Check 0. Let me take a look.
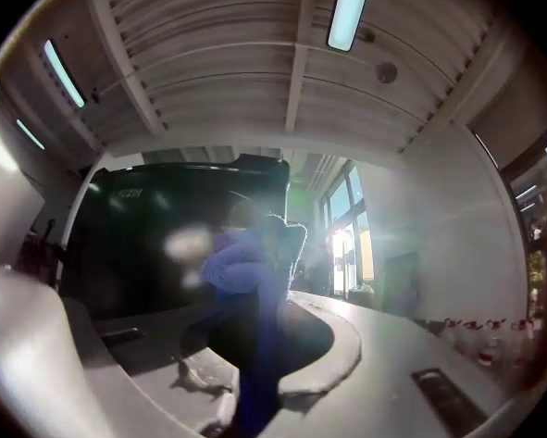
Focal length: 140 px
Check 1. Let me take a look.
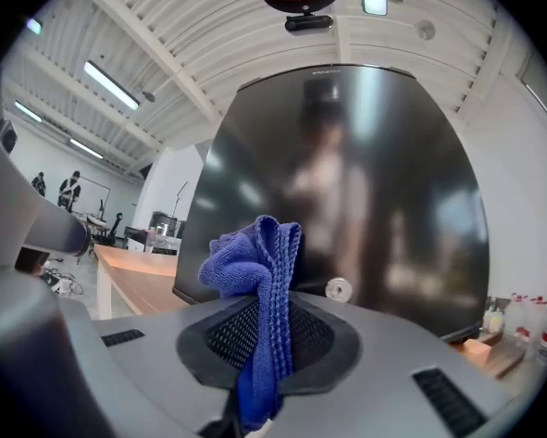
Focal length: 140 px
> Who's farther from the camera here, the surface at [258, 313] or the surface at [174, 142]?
The surface at [174, 142]
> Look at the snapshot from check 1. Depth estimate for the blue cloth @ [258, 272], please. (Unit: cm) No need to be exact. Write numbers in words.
Eight centimetres
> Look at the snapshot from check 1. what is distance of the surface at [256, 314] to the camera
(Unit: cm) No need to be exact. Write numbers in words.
Seven centimetres
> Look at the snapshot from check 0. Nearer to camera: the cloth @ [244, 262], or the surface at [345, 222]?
The cloth @ [244, 262]
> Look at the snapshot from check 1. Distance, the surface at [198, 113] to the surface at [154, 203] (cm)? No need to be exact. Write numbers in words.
Two hundred centimetres
